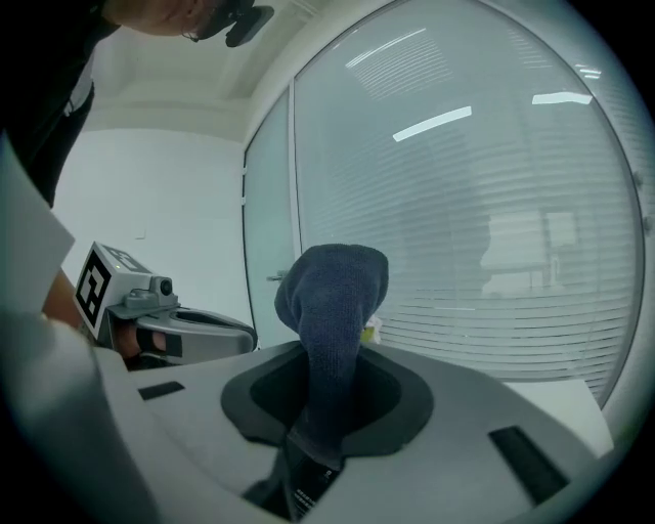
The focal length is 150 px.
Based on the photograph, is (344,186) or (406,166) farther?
(344,186)

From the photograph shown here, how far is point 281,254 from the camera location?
809 mm

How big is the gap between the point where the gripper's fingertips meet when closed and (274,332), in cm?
106.2

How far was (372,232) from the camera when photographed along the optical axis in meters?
0.430

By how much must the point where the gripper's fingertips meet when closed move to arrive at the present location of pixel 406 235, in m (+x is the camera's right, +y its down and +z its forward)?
(0.202, -0.119, 0.252)

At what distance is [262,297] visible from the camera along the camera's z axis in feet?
3.587

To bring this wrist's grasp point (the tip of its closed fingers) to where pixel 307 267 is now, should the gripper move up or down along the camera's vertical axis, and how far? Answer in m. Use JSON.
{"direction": "up", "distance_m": 0.049}

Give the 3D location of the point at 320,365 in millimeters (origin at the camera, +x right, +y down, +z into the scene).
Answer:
(-4, 52, 69)

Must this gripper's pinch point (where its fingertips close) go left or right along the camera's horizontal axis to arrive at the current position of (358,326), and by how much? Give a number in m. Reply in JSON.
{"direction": "right", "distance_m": 0.023}

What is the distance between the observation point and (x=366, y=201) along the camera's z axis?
43.0 cm

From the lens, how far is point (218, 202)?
1175 mm

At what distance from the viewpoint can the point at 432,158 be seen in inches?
11.19

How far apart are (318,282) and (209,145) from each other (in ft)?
6.242

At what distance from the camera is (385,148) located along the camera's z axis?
36.5cm

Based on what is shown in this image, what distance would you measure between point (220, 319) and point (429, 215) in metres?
0.423

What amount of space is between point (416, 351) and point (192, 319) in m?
0.474

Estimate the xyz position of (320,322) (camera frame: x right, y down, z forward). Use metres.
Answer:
(-0.004, 0.032, 0.078)

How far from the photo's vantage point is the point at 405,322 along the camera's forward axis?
0.372 m

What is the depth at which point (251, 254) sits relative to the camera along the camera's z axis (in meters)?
1.206

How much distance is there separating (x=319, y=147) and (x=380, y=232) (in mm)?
449

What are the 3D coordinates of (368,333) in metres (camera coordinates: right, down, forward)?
(0.090, 0.160, 0.323)

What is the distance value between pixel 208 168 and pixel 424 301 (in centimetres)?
182.6

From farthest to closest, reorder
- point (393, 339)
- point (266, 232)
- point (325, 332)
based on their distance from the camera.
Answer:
point (266, 232) → point (393, 339) → point (325, 332)

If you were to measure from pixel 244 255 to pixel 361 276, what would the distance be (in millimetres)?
1492

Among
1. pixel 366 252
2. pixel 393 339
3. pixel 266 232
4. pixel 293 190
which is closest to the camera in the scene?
pixel 366 252

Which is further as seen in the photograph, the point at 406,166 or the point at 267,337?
the point at 267,337

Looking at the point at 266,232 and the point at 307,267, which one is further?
the point at 266,232
